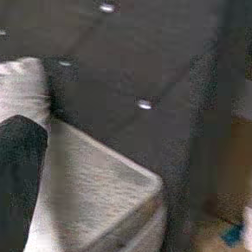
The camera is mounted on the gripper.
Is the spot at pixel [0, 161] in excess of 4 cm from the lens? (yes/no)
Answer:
yes
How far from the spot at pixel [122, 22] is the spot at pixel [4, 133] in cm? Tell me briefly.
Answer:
About 68.4 cm apart.
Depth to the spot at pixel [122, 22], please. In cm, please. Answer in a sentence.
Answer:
Its depth is about 73.1 cm.
